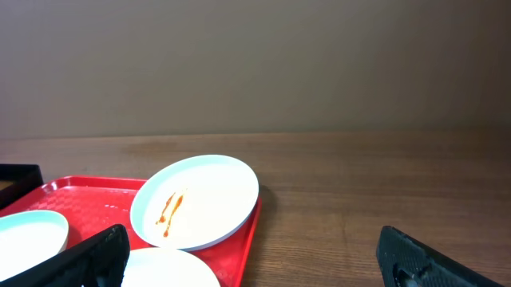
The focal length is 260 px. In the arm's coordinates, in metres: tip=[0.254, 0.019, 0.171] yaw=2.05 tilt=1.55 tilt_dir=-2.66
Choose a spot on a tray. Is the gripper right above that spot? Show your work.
Tray: pixel (93, 199)
Where the gripper would land: below the image
Error right in the image: about -0.283 m
Error up in the image: about 0.275 m
Image right, in the arm's axes = (cos(yaw), sin(yaw)) = (cos(2.05), sin(2.05)) = (-0.461, 0.887)
Image up, in the arm's axes = (-sin(yaw), cos(yaw)) = (-0.887, -0.461)
Move = error right * image right + error up * image up = -0.283 * (-0.461, 0.887) + 0.275 * (-0.887, -0.461) = (-0.113, -0.378) m
Goal = tip + move = (0.254, 0.019) + (-0.113, -0.378) = (0.141, -0.359) m
Distance to move = sqrt((-0.113)^2 + (-0.378)^2) = 0.395 m
Lined up (within 0.02 m)? 0.395 >= 0.02, so no
